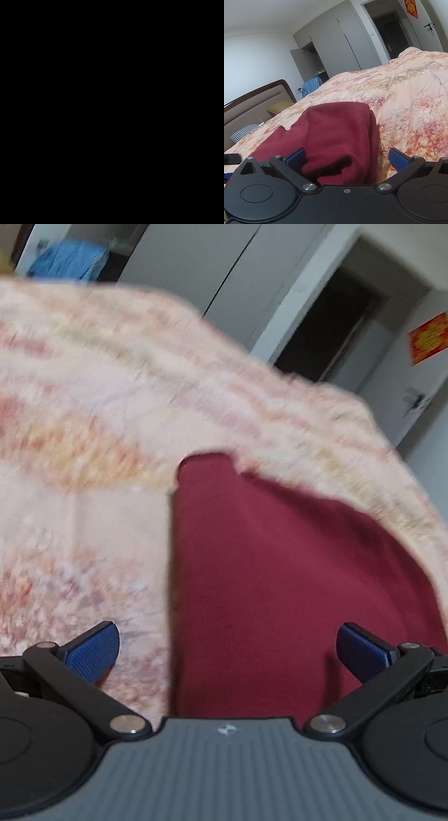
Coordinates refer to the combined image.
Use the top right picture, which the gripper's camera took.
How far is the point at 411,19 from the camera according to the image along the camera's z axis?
1.77m

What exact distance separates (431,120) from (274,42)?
336.3cm

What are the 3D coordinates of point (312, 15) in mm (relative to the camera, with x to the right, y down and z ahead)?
(-660, -2509, 2609)

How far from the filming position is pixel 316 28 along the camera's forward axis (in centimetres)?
276.1

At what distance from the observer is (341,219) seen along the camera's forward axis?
38mm

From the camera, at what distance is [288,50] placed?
2859 millimetres

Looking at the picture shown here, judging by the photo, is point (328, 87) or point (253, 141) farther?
point (328, 87)

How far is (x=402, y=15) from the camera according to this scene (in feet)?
8.96

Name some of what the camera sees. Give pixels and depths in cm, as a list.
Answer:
- yellow cushion (280, 107): 187.4 cm
- black-and-white checked pillow (243, 132): 118.3 cm
- blue cloth (311, 85): 287.3 cm
- open grey wardrobe (337, 41): 270.6 cm
- brown padded headboard (242, 107): 153.7 cm

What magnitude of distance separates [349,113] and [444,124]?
0.12 m

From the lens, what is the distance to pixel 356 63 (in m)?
2.77

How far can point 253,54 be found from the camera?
201.7 cm

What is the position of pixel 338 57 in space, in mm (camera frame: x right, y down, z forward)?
(47, -1302, 2863)

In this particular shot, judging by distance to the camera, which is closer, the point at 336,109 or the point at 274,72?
the point at 336,109

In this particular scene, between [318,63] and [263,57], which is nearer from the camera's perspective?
[263,57]

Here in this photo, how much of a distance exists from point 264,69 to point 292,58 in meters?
0.90

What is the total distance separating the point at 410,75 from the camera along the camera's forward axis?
1.159ft

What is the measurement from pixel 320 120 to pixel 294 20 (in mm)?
3700
